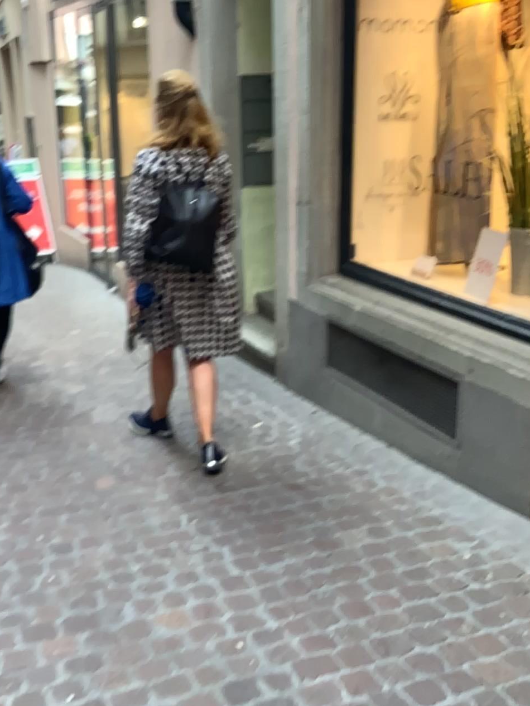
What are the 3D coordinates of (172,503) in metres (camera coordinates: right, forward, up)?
(-0.36, 3.47, -0.58)

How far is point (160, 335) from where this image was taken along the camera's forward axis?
377 cm

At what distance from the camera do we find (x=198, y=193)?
3.54m

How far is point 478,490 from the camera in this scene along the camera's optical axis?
3.38 m

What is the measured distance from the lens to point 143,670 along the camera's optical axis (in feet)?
7.76

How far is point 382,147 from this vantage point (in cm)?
455

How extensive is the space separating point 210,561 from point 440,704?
1010 mm

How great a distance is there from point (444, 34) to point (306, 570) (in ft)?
8.22

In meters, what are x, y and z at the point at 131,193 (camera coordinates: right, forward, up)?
(-0.54, 3.59, 0.64)

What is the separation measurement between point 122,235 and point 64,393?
62.5 inches

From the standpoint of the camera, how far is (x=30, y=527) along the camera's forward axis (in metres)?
3.28

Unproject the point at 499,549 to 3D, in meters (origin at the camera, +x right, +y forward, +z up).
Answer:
(0.76, 2.93, -0.64)

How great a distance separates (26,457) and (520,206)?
2418mm

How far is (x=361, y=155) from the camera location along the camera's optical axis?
15.1ft

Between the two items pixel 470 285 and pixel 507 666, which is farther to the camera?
pixel 470 285

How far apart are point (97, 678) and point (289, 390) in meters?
2.60

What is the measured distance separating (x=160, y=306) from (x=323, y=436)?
1009 millimetres

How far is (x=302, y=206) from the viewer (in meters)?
4.40

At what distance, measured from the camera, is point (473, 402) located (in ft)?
10.9
